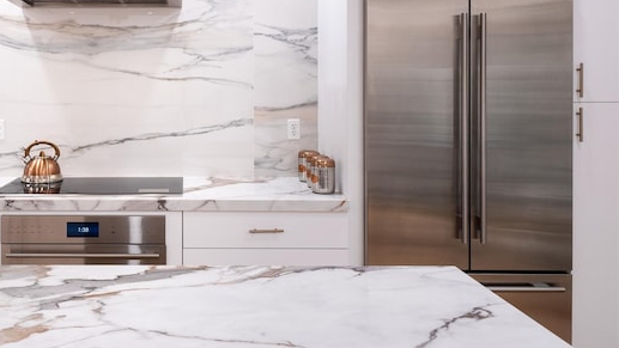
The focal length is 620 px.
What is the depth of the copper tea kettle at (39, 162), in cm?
289.5
